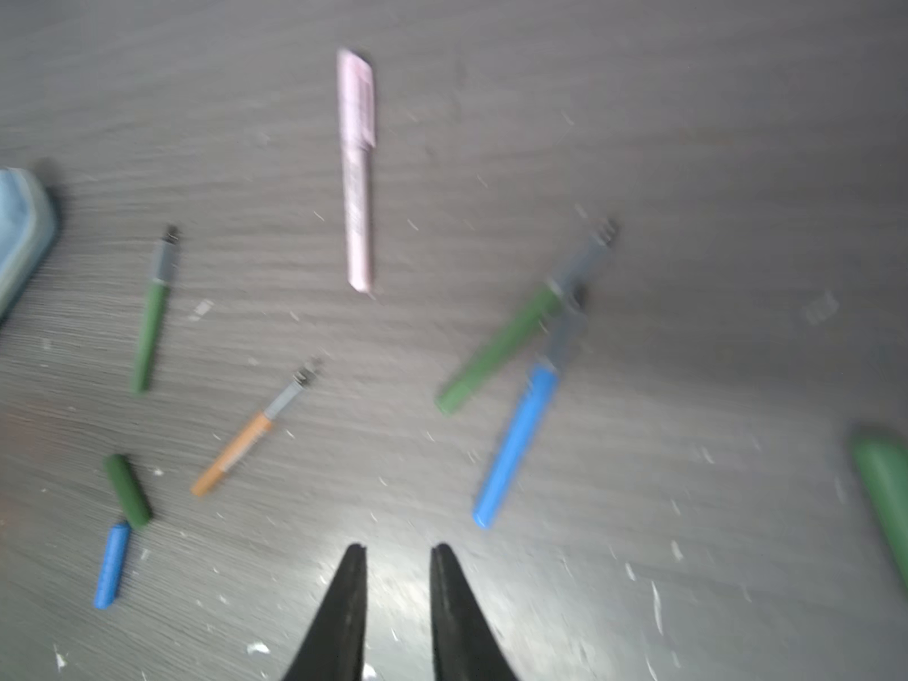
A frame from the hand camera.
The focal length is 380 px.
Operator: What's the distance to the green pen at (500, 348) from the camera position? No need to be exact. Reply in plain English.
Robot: Its depth is about 201 millimetres.
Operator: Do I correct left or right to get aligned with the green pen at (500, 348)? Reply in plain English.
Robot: From what I can see, right.
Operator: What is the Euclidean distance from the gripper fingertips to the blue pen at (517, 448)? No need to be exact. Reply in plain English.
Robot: About 108 millimetres straight-line.
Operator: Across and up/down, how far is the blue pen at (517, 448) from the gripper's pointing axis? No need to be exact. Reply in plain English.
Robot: You'd move 54 millimetres right and 39 millimetres down.
